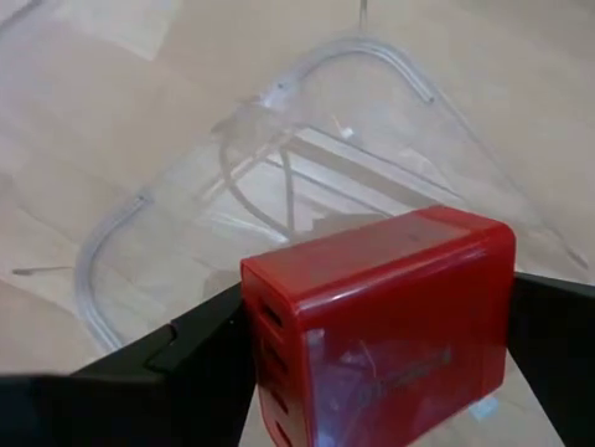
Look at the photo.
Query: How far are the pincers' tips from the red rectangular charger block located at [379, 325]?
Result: 0.031 meters
